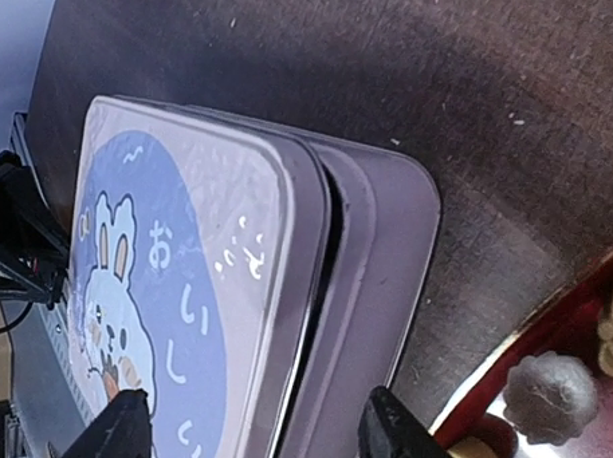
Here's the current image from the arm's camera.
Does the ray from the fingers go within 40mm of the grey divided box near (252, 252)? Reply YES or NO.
YES
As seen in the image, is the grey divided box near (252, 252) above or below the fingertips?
above
